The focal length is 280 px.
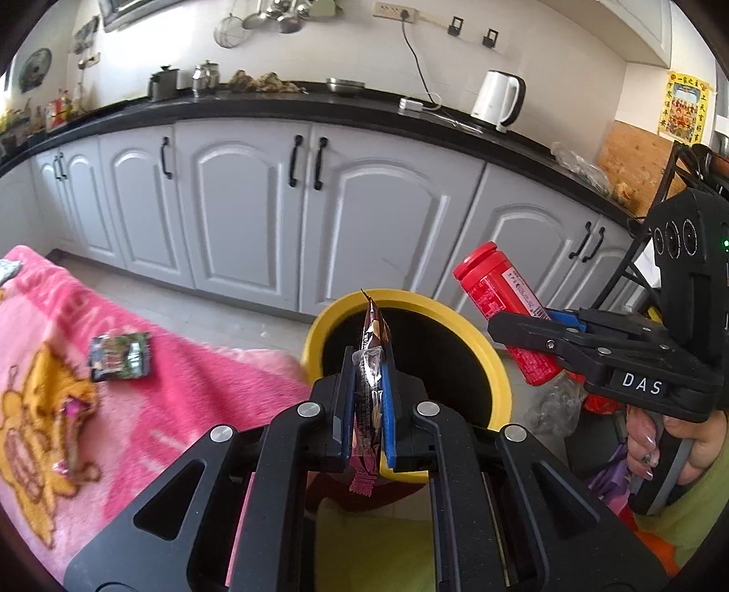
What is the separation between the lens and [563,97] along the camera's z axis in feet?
2.472

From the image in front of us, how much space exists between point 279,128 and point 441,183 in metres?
0.388

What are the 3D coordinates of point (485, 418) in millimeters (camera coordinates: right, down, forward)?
(158, 169, 317)

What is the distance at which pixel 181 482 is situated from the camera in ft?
0.153

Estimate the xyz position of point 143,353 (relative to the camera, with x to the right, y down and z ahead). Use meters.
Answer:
(-0.208, 0.060, 0.199)

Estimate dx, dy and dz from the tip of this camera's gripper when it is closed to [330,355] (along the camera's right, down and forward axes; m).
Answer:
(-0.041, 0.045, 0.203)

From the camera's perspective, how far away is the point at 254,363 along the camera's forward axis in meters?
0.243

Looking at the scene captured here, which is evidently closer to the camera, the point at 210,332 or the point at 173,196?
the point at 173,196

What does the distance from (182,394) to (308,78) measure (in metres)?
1.156

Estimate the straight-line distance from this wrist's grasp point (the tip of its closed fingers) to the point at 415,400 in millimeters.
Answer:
48

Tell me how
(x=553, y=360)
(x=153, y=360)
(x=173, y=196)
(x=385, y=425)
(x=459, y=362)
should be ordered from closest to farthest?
(x=385, y=425), (x=553, y=360), (x=153, y=360), (x=459, y=362), (x=173, y=196)

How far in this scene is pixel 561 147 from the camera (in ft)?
2.434

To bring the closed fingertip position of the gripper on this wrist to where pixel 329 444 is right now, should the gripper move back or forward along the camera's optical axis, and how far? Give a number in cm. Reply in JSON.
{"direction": "back", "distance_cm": 6.1}

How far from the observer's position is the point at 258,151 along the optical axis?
22.58 inches

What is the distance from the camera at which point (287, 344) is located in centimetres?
92.6

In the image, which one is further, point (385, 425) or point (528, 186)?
point (528, 186)

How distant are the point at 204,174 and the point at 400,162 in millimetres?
506

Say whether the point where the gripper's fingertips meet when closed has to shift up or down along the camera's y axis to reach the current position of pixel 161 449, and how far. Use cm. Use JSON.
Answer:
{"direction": "down", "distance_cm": 9.3}

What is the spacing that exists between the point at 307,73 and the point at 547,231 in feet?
3.382

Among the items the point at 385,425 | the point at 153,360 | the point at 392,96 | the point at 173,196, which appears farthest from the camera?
the point at 392,96

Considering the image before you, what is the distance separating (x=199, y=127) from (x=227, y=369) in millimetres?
636

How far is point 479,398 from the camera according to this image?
1.170ft

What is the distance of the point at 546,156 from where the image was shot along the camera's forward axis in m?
0.769

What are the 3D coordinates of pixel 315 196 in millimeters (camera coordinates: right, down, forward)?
(-116, -224, 641)

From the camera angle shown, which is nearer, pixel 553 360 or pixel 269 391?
pixel 553 360

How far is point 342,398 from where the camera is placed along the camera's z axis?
3.33 inches

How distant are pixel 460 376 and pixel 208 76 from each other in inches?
46.01
